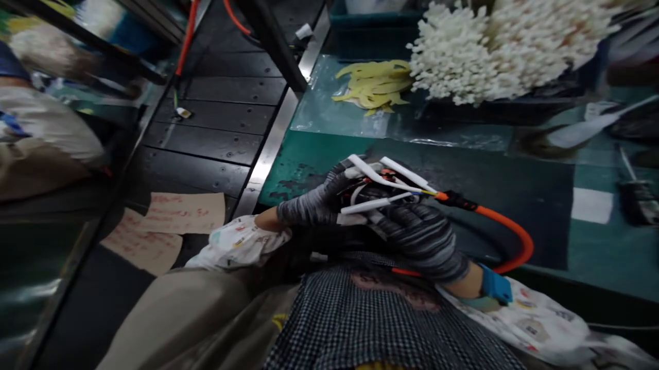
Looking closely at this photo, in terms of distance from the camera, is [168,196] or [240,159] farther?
[168,196]

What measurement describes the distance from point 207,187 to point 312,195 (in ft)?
1.065

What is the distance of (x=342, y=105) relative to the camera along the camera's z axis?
345 millimetres

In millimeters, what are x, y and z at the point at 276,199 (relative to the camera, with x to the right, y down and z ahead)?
(-107, 39, 344)

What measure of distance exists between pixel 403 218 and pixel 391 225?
19 millimetres

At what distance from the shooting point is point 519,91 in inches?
6.99

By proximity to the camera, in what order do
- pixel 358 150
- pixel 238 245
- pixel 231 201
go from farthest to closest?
pixel 231 201 > pixel 358 150 > pixel 238 245

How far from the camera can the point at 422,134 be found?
30.0 centimetres

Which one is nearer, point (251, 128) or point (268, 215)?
point (268, 215)

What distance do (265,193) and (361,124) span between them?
277mm

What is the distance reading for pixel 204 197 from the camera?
1.292 feet

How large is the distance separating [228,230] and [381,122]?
0.373m

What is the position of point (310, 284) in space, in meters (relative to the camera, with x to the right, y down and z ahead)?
(-0.021, 0.174, 0.214)

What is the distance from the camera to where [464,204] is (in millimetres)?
174

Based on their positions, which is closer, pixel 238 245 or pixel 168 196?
pixel 238 245

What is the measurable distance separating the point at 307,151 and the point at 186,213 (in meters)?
0.367

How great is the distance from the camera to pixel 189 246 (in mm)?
400

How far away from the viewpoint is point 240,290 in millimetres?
219

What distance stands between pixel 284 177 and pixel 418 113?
0.308 m

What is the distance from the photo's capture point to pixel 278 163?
1.161 feet

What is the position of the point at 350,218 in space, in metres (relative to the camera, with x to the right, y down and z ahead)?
(0.031, 0.058, 0.214)

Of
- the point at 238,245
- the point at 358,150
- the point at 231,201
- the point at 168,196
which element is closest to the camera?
the point at 238,245

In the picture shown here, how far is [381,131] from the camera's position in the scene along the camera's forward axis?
311 mm
